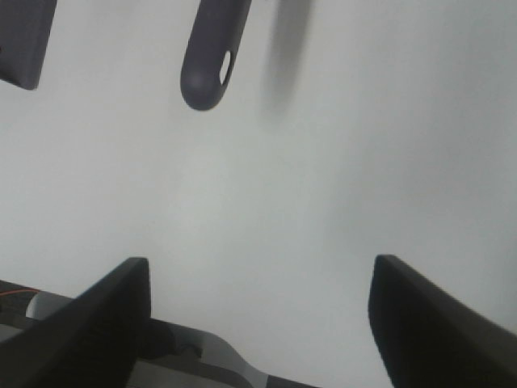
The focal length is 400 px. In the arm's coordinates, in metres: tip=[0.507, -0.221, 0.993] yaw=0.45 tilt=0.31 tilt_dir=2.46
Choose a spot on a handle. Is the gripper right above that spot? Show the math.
Handle: pixel (218, 28)
Spot straight below the gripper: (289, 191)
Error right in the picture ≈ -0.039 m
Error up in the picture ≈ 0.110 m
Picture right, in the arm's axes = (cos(yaw), sin(yaw)) = (cos(0.45), sin(0.45)) = (0.900, 0.435)
Picture up, in the arm's axes = (-sin(yaw), cos(yaw)) = (-0.435, 0.900)
Move = error right * picture right + error up * picture up = -0.039 * (0.900, 0.435) + 0.110 * (-0.435, 0.900) = (-0.083, 0.082) m
Goal = tip + move = (0.507, -0.221) + (-0.083, 0.082) = (0.424, -0.139) m
Distance to move = sqrt((-0.083)^2 + 0.082^2) = 0.117 m
Lined up (within 0.02 m)? 0.117 >= 0.02, so no
